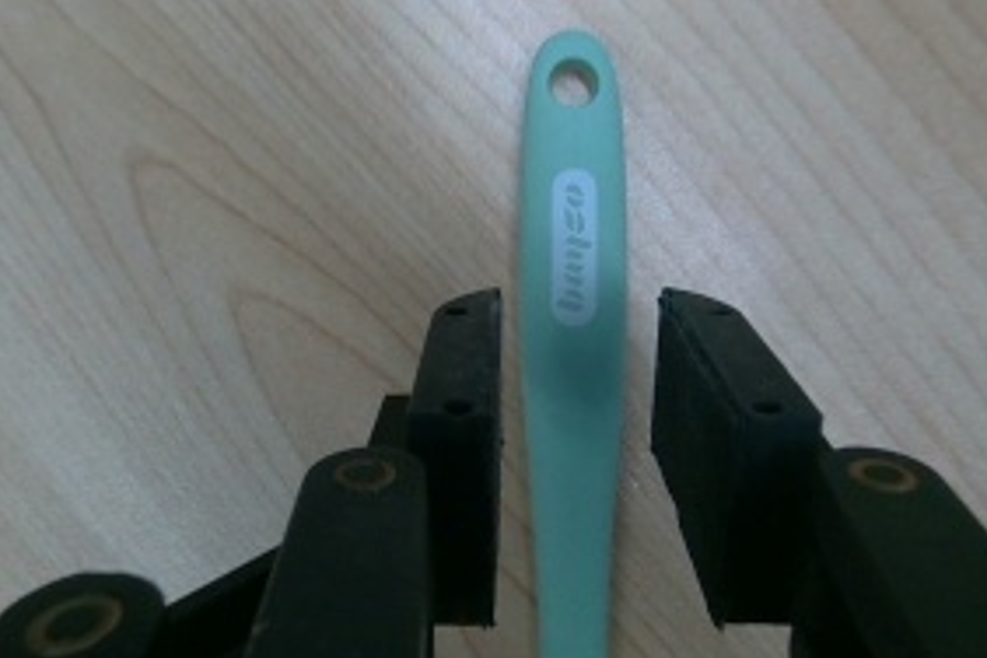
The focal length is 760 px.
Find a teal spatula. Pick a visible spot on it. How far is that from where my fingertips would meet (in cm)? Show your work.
Where the fingertips would meet: pixel (576, 348), depth ≈ 11.2 cm
Teal spatula: pixel (575, 341), depth ≈ 10.5 cm
Forward = object depth - fingertip depth = 10.5 - 11.2 = -0.7 cm
Right of the fingertips ≈ -0.1 cm
Down from the fingertips ≈ -0.1 cm
Straight-line distance = √(forward² + right² + down²) = √((-0.7)² + (-0.1)² + (-0.1)²) = 0.7 cm
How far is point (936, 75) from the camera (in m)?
0.127
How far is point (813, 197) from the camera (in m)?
0.128
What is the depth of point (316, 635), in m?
0.052
